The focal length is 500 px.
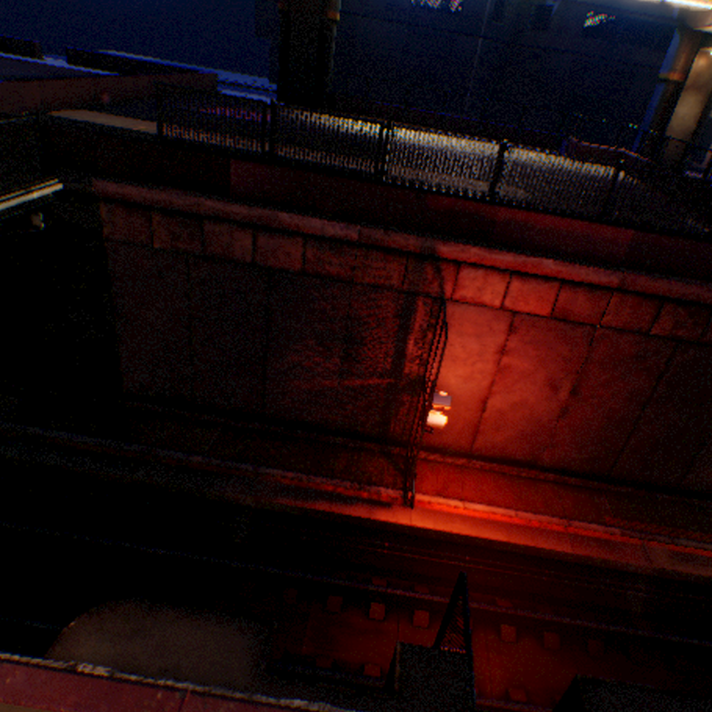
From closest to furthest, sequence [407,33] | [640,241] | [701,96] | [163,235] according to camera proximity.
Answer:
[640,241] → [163,235] → [701,96] → [407,33]

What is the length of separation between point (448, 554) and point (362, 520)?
2.32 meters

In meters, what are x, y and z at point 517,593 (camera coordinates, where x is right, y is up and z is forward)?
(4.09, -6.01, 12.49)

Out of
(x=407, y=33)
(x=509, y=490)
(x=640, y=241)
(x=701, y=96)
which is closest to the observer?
(x=640, y=241)

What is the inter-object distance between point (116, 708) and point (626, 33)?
153 feet

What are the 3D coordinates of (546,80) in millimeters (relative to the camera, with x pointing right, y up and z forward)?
(14486, 20822, 37103)

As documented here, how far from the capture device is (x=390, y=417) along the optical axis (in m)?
14.0

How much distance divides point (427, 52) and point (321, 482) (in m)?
36.4

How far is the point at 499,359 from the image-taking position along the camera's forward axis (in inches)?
497

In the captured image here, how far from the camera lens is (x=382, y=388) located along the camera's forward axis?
44.4ft

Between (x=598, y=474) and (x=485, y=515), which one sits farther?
(x=598, y=474)

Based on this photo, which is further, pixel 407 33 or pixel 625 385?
pixel 407 33

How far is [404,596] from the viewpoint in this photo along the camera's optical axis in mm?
11685

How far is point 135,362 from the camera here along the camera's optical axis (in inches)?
554

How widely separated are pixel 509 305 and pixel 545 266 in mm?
1255

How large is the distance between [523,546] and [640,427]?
4605 mm

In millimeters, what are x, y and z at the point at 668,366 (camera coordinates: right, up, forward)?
(7839, -277, 12147)

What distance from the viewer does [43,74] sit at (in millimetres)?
25750

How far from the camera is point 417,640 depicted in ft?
36.2

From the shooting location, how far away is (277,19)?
123 feet

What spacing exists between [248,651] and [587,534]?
1151 centimetres

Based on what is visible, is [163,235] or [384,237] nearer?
[384,237]

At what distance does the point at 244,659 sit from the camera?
3.50 m
